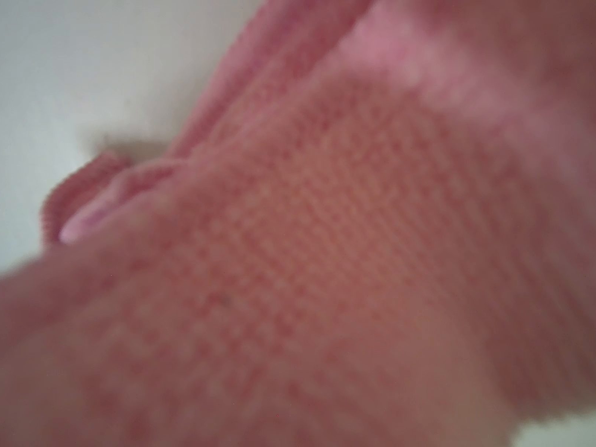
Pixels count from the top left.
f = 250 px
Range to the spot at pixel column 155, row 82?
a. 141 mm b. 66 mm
b

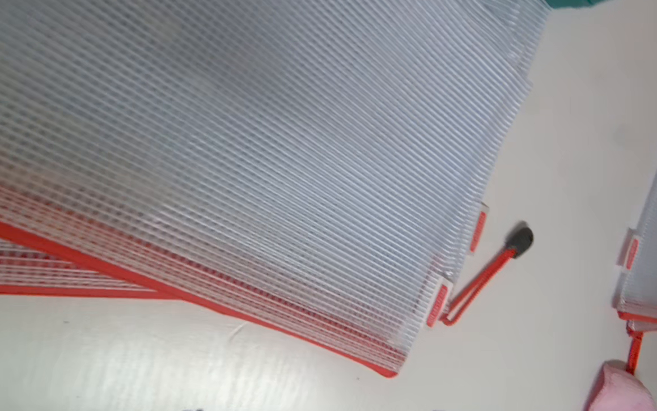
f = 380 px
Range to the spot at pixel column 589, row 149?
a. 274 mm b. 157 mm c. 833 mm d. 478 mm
a

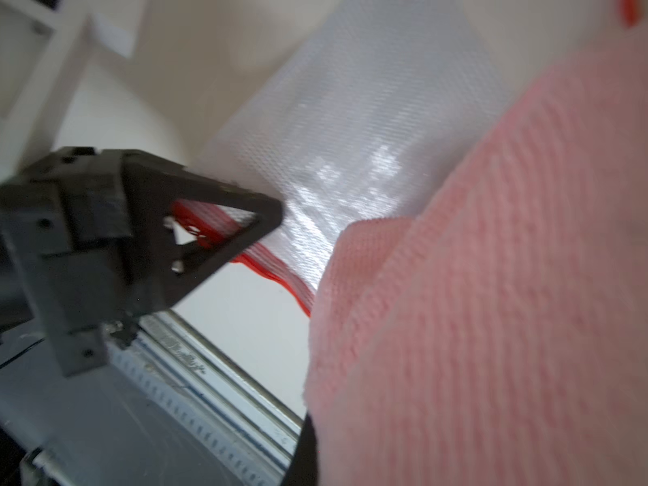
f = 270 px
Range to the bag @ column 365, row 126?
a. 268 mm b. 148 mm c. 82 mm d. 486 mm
b

